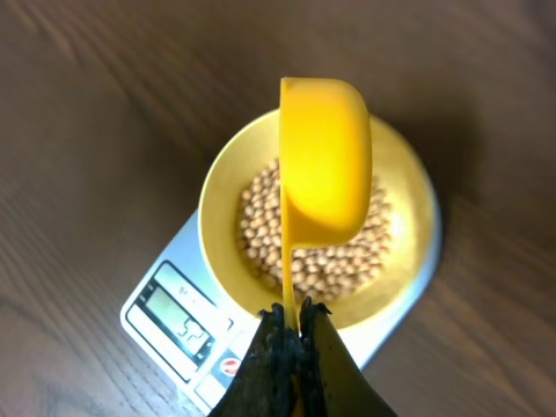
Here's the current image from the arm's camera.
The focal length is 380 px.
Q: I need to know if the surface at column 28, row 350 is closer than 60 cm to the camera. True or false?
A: true
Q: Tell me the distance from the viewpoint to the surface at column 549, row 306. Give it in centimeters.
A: 23.3 cm
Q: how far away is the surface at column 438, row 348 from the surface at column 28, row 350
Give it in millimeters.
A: 310 mm
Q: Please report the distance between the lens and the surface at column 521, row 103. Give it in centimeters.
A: 25.8 cm
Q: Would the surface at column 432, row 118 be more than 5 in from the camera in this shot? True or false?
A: true
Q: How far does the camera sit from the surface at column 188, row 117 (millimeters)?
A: 309 mm
